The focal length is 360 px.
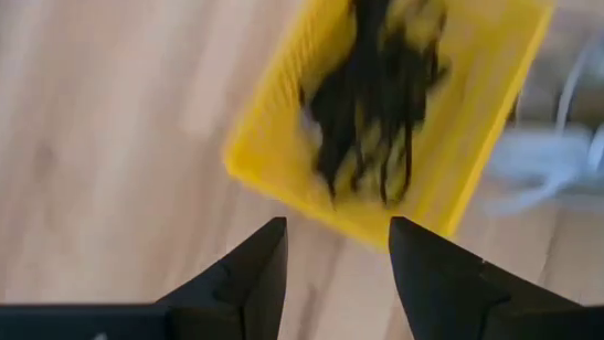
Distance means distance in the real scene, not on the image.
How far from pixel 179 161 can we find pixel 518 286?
0.191 metres

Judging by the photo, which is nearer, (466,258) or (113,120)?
(466,258)

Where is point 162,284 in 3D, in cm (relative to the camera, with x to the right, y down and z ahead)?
(-8.2, 6.8, 21.2)

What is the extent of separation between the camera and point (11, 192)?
0.207 meters

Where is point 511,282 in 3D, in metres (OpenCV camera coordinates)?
(0.039, 0.021, 0.065)

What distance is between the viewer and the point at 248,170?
16.7 centimetres

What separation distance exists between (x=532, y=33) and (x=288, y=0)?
0.457ft

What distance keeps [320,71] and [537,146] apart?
0.416ft

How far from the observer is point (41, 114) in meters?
0.210

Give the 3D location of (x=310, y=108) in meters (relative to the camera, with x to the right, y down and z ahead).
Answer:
(0.005, -0.036, 0.211)

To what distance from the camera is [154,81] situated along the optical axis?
0.216 metres

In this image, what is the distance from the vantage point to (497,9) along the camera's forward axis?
19.4cm

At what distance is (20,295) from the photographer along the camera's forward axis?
0.205 metres

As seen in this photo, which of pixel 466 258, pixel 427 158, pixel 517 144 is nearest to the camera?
pixel 466 258

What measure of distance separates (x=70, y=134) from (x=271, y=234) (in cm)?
17.9

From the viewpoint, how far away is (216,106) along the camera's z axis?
219 mm

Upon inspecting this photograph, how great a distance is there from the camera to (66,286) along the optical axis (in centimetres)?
20.7

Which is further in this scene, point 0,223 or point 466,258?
point 0,223

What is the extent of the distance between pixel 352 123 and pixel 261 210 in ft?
0.249

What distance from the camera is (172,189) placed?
0.704 ft

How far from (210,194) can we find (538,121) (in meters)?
0.205

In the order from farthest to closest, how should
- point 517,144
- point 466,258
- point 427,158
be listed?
point 427,158, point 517,144, point 466,258
